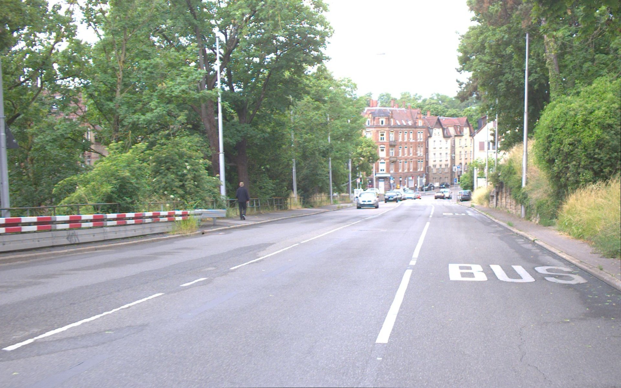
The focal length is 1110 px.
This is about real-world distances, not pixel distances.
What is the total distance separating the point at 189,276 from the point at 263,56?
46497 millimetres

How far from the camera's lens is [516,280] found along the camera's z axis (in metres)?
18.5

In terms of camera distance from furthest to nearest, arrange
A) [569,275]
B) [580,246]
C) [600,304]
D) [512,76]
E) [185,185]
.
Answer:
1. [512,76]
2. [185,185]
3. [580,246]
4. [569,275]
5. [600,304]

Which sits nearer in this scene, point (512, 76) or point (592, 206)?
point (592, 206)

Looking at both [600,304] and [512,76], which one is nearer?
[600,304]

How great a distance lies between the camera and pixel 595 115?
39788mm

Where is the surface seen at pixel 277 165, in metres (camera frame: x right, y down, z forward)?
(-2.10, -1.63, 73.72)

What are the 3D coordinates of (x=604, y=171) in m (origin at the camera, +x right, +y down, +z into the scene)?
(10.66, -0.68, 39.81)

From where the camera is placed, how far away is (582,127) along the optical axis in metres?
40.0

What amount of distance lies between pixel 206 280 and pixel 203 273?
1648mm

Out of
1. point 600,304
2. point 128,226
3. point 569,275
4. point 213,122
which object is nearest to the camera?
point 600,304

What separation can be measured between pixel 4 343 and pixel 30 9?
19.0 m

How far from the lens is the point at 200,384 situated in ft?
27.6

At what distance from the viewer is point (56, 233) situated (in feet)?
83.6

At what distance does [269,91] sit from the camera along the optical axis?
6621cm

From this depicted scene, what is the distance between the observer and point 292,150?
247 feet

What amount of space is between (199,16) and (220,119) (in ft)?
19.8

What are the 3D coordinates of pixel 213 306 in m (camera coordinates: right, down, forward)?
(-1.19, 1.45, 13.92)

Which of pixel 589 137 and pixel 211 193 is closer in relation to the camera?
pixel 589 137

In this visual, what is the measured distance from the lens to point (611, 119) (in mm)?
39658

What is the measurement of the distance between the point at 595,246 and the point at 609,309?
1362 cm

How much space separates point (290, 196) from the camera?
251 ft

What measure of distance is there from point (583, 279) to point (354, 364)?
10.5 meters
